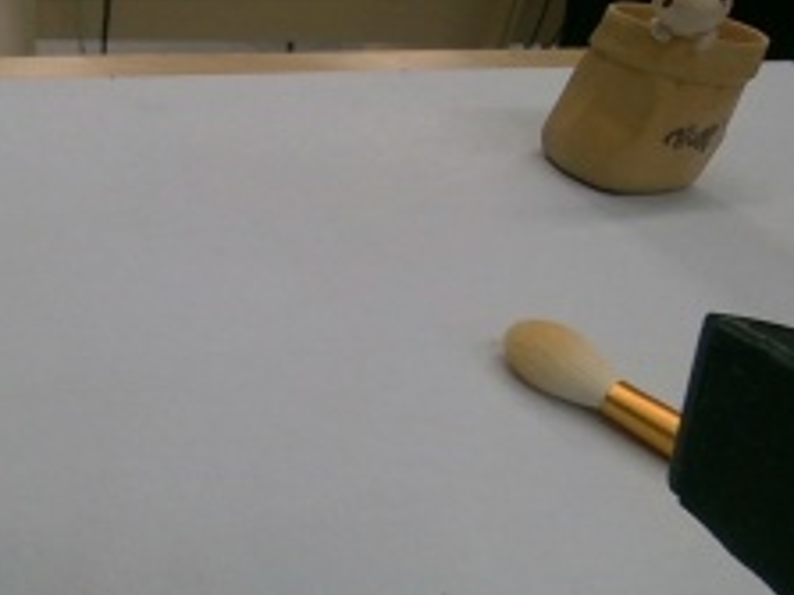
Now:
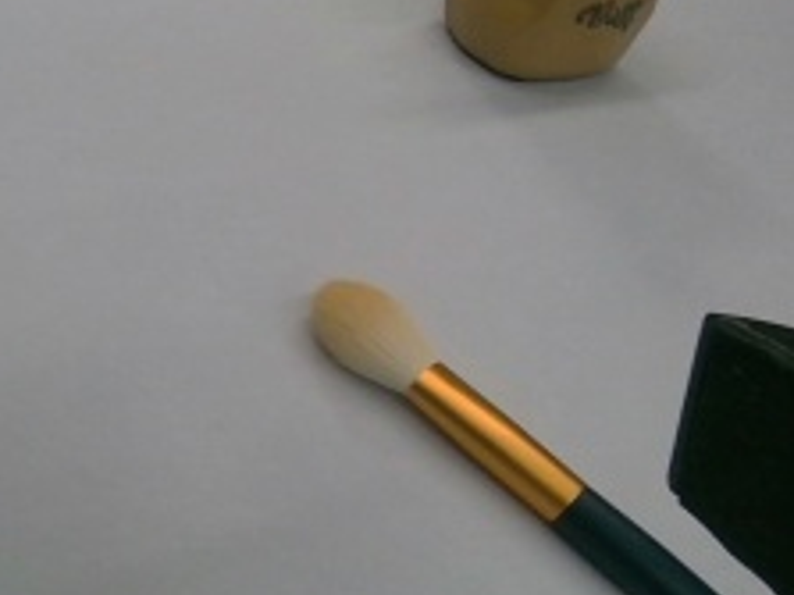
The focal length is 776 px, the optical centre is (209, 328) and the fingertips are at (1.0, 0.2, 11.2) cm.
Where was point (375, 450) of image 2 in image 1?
[582, 449]
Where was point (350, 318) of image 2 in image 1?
[546, 345]
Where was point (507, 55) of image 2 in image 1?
[606, 171]
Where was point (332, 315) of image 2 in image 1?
[528, 344]
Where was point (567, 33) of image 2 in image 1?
[657, 152]
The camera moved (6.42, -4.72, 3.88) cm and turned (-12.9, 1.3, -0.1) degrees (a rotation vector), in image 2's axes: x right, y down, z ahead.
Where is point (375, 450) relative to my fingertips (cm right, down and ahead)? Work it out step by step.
Same point in image 1: (582, 449)
Lens distortion: small
With the camera's turn undone = (582, 449) rotated by (12.9, -1.3, 0.1) degrees = (557, 274)
Parallax in x = 557 - 375 = 182 px
Pixels from centre = 557 - 209 = 348 px
Depth = (focal length · move right - pixels from centre · move ahead) / parallax = (776 · 6.42 - 348 · 3.88) / 182 = (4981.92 - 1350.24) / 182 = 3631.68 / 182 = 20.0 cm
Right of the camera = (x - centre x) · depth / focal length = (375 - 209) · 20.0 / 776 = 4.3 cm
Down from the camera = (y - centre y) · depth / focal length = (450 - 328) · 20.0 / 776 = 3.1 cm
Offset = (right, down, depth) - fingertips = (4.3, 3.1, 20.0) - (1.0, 0.2, 11.2) = (3.3, 2.9, 8.8) cm
Between the fingers? no
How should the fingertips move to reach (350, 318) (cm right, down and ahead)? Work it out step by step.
Same point in image 1: (546, 345)
Lens distortion: small
With the camera's turn undone = (546, 345) rotated by (12.9, -1.3, 0.1) degrees = (532, 169)
Parallax in x = 532 - 350 = 182 px
Pixels from centre = 532 - 209 = 323 px
Depth = (focal length · move right - pixels from centre · move ahead) / parallax = (776 · 6.42 - 323 · 3.88) / 182 = (4981.92 - 1253.24) / 182 = 3728.68 / 182 = 20.5 cm
Right of the camera = (x - centre x) · depth / focal length = (350 - 209) · 20.5 / 776 = 3.7 cm
Down from the camera = (y - centre y) · depth / focal length = (318 - 328) · 20.5 / 776 = -0.3 cm
Offset = (right, down, depth) - fingertips = (3.7, -0.3, 20.5) - (1.0, 0.2, 11.2) = (2.7, -0.5, 9.3) cm
Between the fingers? no
